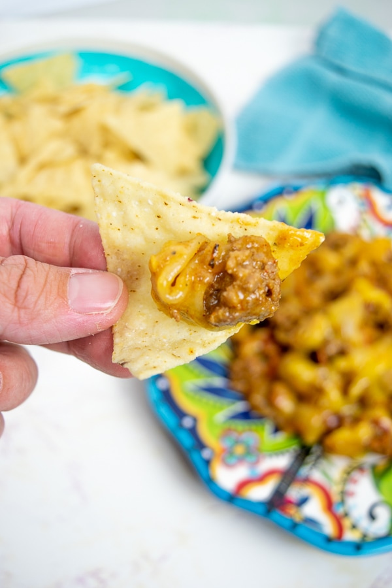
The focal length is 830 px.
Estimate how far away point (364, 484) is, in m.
0.285
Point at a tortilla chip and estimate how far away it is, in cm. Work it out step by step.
Pixel: (145, 236)
Opposite edges: (139, 377), (188, 199)
Size in the image = √((188 − 139)² + (377 − 199)²) = 185 px
True size ≈ 4.9 cm
Distance from the camera = focal length × true size ÷ size in the image = 830 × 4.9 ÷ 185 = 22.0 cm
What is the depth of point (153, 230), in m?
0.219
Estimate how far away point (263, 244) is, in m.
0.207
